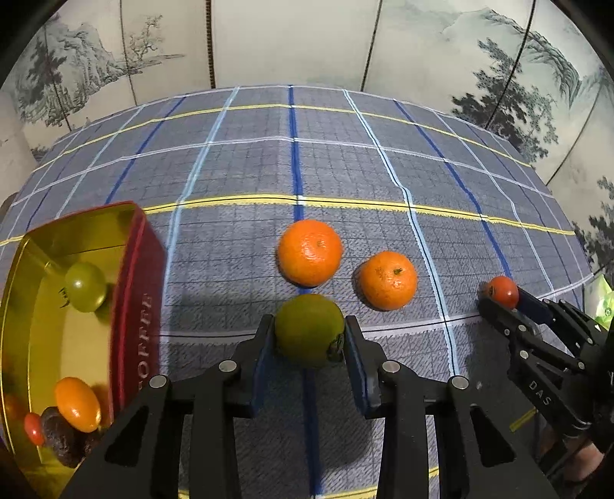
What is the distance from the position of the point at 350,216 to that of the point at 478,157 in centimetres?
32.1

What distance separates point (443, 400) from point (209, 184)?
0.23m

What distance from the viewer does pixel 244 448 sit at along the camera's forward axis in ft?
0.31

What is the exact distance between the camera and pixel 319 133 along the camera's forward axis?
0.26 metres

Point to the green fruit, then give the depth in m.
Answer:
(309, 330), 0.100 m

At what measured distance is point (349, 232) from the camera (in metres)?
0.18

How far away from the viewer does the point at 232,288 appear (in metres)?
0.15

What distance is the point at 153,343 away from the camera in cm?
11.5

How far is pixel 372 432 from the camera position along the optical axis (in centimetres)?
10.8

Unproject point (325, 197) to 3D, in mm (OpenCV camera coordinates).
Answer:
(15, -54, 200)

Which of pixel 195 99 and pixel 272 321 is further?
pixel 195 99

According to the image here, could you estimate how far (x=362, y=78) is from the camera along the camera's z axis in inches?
23.33

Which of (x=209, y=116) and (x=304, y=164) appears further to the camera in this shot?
(x=209, y=116)

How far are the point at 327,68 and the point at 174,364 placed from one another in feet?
2.69

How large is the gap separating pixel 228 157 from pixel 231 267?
135 mm

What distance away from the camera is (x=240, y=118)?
0.28 metres

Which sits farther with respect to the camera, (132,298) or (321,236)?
(321,236)

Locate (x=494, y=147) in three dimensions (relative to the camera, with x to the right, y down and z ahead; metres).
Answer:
(0.424, -0.255, 0.365)
